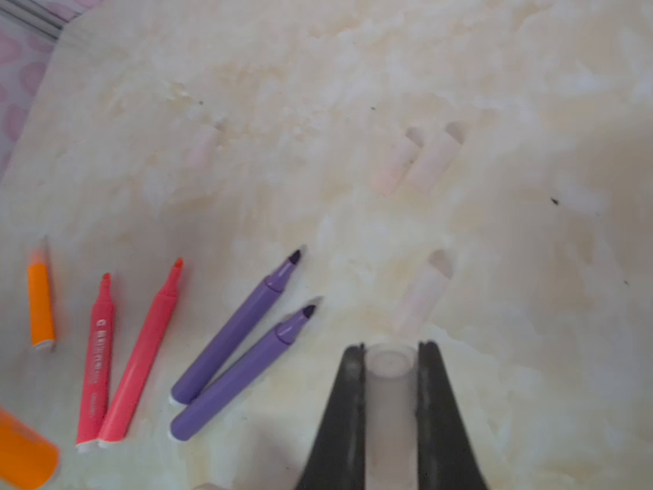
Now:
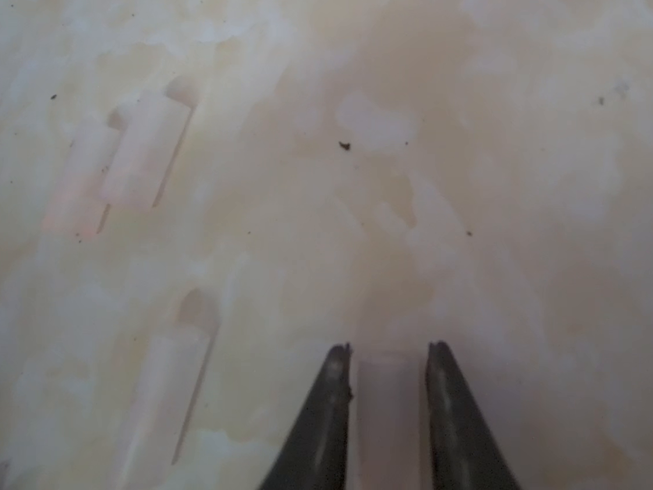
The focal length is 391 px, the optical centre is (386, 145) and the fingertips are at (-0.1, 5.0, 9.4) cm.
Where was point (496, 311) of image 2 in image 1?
[631, 334]
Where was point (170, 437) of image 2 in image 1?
[417, 321]
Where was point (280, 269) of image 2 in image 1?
[496, 258]
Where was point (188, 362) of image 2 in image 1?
[431, 286]
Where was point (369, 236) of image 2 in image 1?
[558, 259]
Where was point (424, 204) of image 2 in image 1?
[600, 255]
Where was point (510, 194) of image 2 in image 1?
out of view
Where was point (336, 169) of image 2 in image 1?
[545, 213]
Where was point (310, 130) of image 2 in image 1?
[533, 183]
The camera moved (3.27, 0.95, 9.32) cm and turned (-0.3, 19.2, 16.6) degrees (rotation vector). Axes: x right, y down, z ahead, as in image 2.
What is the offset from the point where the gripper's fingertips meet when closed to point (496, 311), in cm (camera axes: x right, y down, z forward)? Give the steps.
In image 1: (631, 334)
Lens distortion: small, but non-square pixels can throw off triangulation
Estimated depth ≈ 9.8 cm
Right of the camera ≈ 2.7 cm
Down from the camera ≈ 3.9 cm
Offset = (right, down, depth) − fingertips = (2.7, 3.9, 9.8) − (-0.1, 5.0, 9.4) = (2.8, -1.1, 0.4) cm
Between the fingers? maybe
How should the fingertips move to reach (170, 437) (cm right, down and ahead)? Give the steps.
In image 1: (417, 321)
Lens distortion: small
Without the rotation = (417, 321) rotated by (0.3, -19.2, -16.6) degrees = (336, 323)
Shift in x = 336 − 170 = 166 px
Pixels from centre = 336 − 386 = -50 px
Depth = (focal length × move right − pixels from centre × move ahead) ÷ shift = (391 × 3.27 − (-50) × 9.32) ÷ 166 = (1278.57 − (-466)) ÷ 166 = 1744.57 ÷ 166 = 10.5 cm
Right of the camera ≈ -5.8 cm
Down from the camera ≈ 7.4 cm
Offset = (right, down, depth) − fingertips = (-5.8, 7.4, 10.5) − (-0.1, 5.0, 9.4) = (-5.7, 2.4, 1.1) cm
Between the fingers? no
